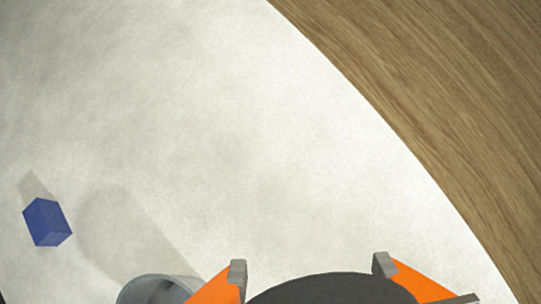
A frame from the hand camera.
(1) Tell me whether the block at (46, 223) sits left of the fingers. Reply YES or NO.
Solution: YES
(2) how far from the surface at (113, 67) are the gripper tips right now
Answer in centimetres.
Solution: 35 cm
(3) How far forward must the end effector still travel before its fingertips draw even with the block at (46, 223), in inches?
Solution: 5 in
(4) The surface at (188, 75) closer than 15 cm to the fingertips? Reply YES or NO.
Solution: NO
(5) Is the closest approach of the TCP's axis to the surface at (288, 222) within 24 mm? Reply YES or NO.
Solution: NO
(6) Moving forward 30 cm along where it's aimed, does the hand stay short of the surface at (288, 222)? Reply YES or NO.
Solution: NO
